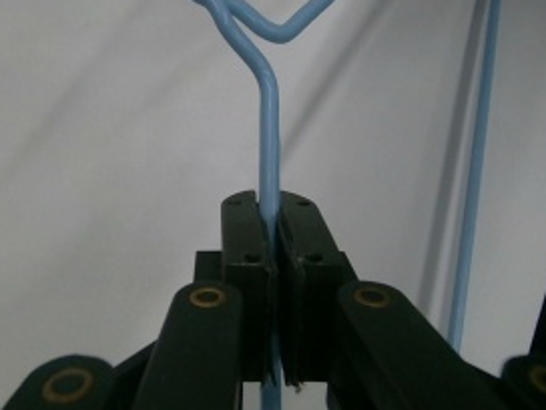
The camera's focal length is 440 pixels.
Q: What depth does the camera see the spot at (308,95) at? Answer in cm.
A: 16.8
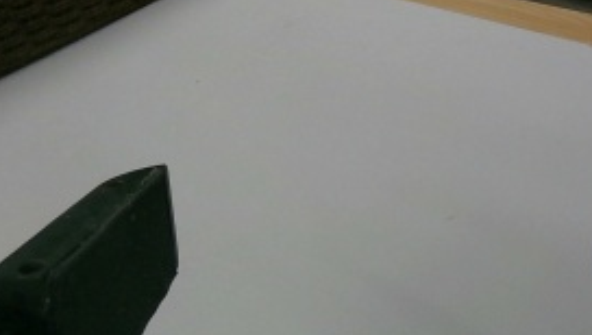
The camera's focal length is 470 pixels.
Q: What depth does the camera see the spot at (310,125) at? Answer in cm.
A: 33.4
